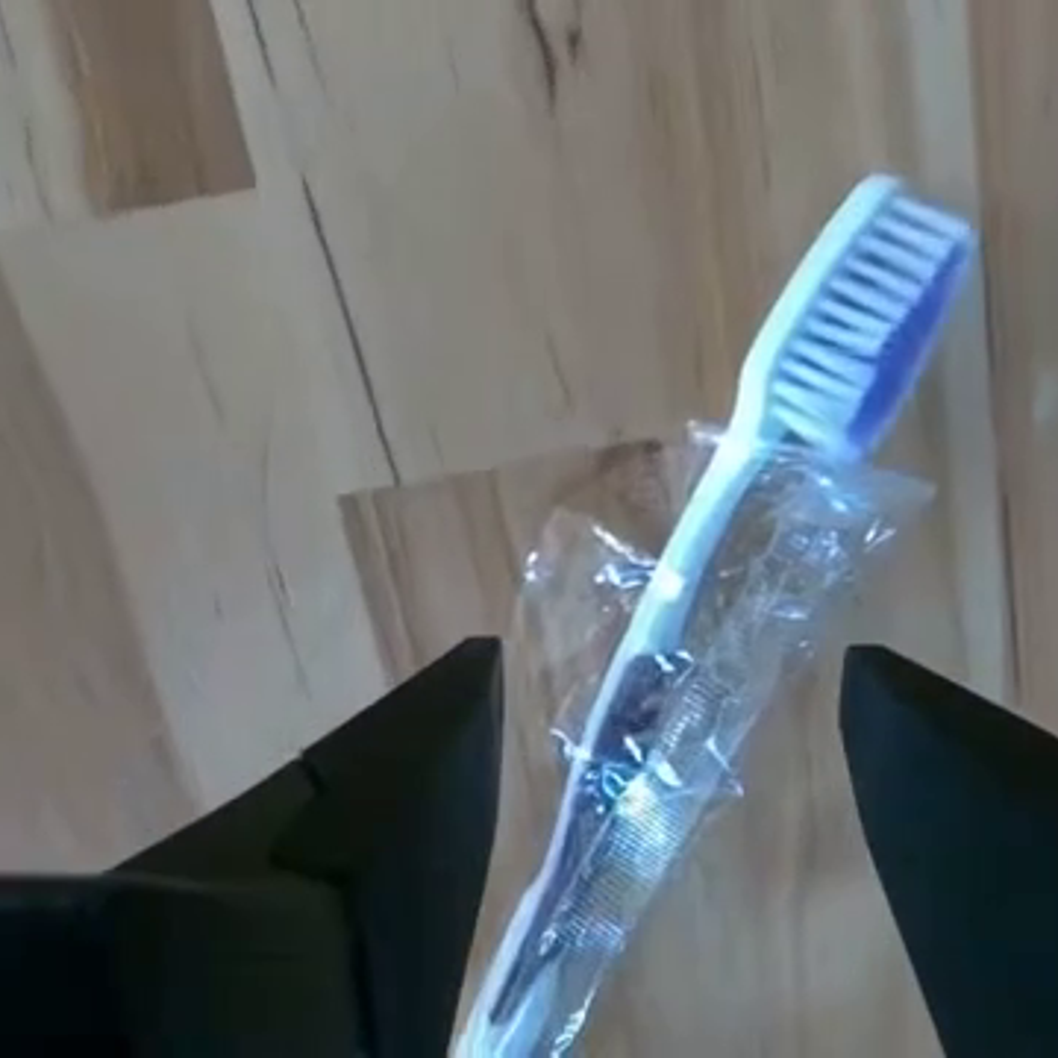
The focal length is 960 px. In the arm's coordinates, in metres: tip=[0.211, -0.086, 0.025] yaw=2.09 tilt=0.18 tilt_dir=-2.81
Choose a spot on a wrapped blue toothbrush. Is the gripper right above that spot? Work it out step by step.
Wrapped blue toothbrush: at (739, 559)
Spot straight below the gripper: (658, 646)
Error right in the image ≈ 0.011 m
Error up in the image ≈ 0.012 m
Image right, in the arm's axes = (cos(yaw), sin(yaw)) = (cos(2.09), sin(2.09)) = (-0.496, 0.868)
Image up, in the arm's axes = (-sin(yaw), cos(yaw)) = (-0.868, -0.496)
Move = error right * image right + error up * image up = 0.011 * (-0.496, 0.868) + 0.012 * (-0.868, -0.496) = (-0.016, 0.004) m
Target = tip + move = (0.211, -0.086) + (-0.016, 0.004) = (0.195, -0.082) m
Distance to move = sqrt((-0.016)^2 + 0.004^2) = 0.016 m
Lined up (within 0.02 m)? 0.016 < 0.02, so yes
